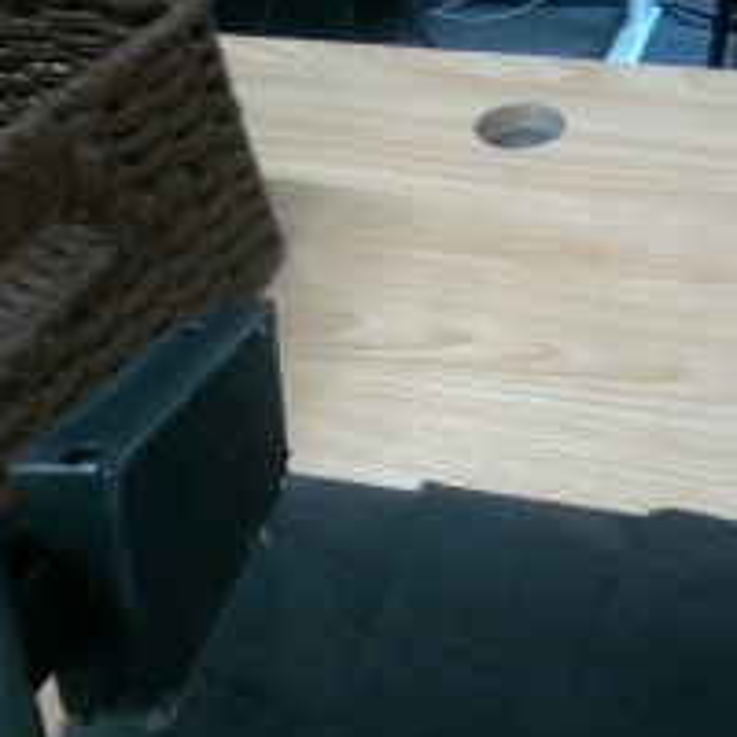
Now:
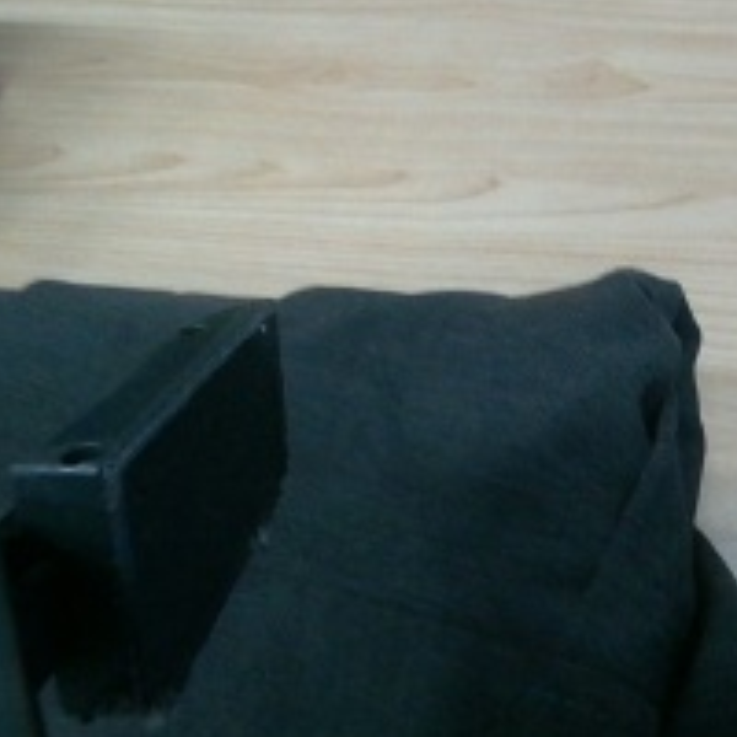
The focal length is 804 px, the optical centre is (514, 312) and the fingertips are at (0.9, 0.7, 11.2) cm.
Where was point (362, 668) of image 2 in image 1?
out of view
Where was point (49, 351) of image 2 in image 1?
[465, 569]
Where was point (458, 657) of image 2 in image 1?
out of view
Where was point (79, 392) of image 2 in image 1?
[495, 612]
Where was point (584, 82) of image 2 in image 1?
out of view
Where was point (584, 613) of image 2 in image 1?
out of view
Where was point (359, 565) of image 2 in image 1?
out of view
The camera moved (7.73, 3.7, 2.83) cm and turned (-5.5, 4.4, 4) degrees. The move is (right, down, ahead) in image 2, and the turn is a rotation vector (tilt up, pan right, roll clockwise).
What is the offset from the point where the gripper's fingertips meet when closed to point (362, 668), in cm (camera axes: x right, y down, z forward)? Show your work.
Match in image 1: out of view, so can't triangulate
Estimated depth: about 12.5 cm
Right of the camera = (x - centre x) * depth / focal length = (362 - 514) * 12.5 / 804 = -2.4 cm
Down from the camera = (y - centre y) * depth / focal length = (668 - 312) * 12.5 / 804 = 5.5 cm
From the fingertips = (right, down, depth) - fingertips = (-2.4, 5.5, 12.5) - (0.9, 0.7, 11.2) = (-3.3, 4.8, 1.3) cm
Would the fingertips close on that exact spot? no
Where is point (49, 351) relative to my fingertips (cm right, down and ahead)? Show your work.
Match in image 1: (465, 569)
Lens distortion: small
Corrected for the turn = (465, 569) rotated by (5.5, -4.4, -4) degrees = (420, 493)
Parallax in x = 420 - 49 = 371 px
Pixels from centre = 420 - 514 = -94 px
Depth = (focal length * move right - pixels from centre * move ahead) / parallax = (804 * 7.73 - (-94) * 2.83) / 371 = (6214.92 - (-266.02)) / 371 = 6480.94 / 371 = 17.5 cm
Right of the camera = (x - centre x) * depth / focal length = (49 - 514) * 17.5 / 804 = -10.1 cm
Down from the camera = (y - centre y) * depth / focal length = (351 - 312) * 17.5 / 804 = 0.8 cm
From the fingertips = (right, down, depth) - fingertips = (-10.1, 0.8, 17.5) - (0.9, 0.7, 11.2) = (-11.0, 0.1, 6.3) cm
Would the fingertips close on that exact spot? no
